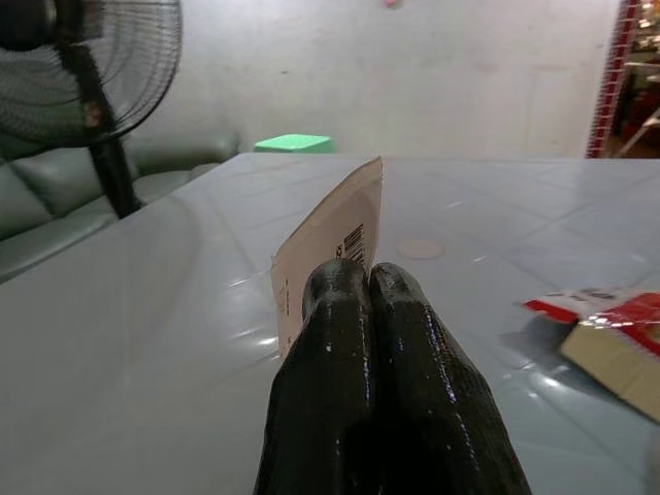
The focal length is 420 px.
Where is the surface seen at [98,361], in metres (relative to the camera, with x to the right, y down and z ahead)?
(-0.163, 0.080, 0.291)

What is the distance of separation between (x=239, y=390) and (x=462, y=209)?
1.227 feet

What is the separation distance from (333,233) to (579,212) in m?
0.473

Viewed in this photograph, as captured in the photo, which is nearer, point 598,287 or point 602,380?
point 602,380

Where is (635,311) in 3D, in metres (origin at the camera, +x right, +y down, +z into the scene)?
(0.203, 0.044, 0.279)

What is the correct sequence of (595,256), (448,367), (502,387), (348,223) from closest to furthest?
(448,367) → (348,223) → (502,387) → (595,256)

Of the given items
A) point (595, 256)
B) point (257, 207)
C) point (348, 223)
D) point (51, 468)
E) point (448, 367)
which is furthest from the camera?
point (257, 207)

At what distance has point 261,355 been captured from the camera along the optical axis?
28.9 cm

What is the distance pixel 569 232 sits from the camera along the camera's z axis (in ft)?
1.484

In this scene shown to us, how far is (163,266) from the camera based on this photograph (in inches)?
16.68

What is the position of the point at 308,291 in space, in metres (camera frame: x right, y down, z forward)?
(-0.005, 0.010, 0.092)

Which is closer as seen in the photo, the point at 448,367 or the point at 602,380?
the point at 448,367

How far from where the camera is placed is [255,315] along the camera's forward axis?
335 mm

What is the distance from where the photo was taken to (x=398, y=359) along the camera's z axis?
0.065 m

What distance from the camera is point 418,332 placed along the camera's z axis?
0.069 metres

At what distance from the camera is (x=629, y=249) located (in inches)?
16.16

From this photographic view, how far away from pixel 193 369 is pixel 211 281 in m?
0.125

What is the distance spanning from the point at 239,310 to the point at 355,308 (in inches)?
11.22

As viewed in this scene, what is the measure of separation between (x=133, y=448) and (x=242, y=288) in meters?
0.170

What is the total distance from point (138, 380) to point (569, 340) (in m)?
0.279

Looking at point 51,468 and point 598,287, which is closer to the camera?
point 51,468

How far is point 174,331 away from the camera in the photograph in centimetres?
31.9

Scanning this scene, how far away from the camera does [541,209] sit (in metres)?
0.516
